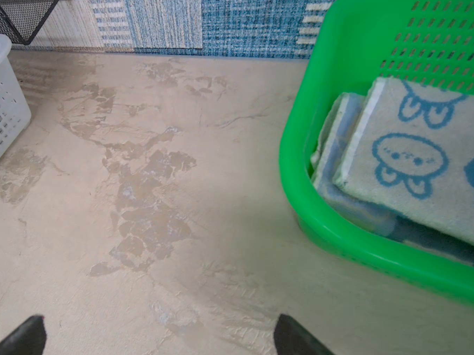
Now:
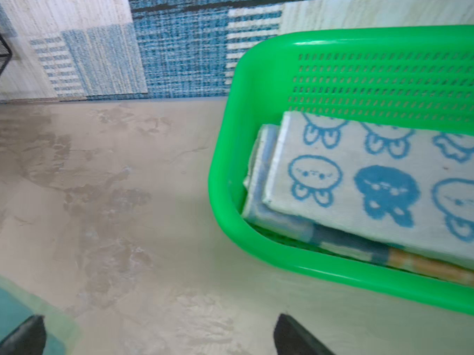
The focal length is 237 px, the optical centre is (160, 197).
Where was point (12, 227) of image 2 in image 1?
[51, 176]
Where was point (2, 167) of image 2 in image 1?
[44, 115]
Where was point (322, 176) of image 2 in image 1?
[418, 161]
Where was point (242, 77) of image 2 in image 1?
[332, 29]
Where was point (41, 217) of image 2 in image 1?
[79, 169]
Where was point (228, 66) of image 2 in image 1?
[305, 20]
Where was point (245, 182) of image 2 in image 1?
[313, 158]
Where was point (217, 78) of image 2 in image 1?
[288, 36]
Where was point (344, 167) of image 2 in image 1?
[451, 153]
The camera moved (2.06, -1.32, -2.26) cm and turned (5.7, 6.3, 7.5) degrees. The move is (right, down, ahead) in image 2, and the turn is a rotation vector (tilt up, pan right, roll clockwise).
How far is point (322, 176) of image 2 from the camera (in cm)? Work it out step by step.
Same point in image 1: (418, 161)
Lens distortion: small
With the camera's turn undone = (418, 161) rotated by (-5.7, -6.3, -7.5) degrees = (359, 159)
Parallax in x = 359 - 322 = 37 px
Pixels from centre = 359 - 160 = 199 px
Depth = (focal length * move right - pixels from centre * move ahead) / parallax = (237 * 2.06 - 199 * (-2.26)) / 37 = (488.22 - (-449.74)) / 37 = 937.96 / 37 = 25.4 cm
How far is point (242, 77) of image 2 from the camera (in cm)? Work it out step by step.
Same point in image 1: (332, 29)
Lens distortion: small, but non-square pixels can throw off triangulation
Depth by eye: about 25.6 cm
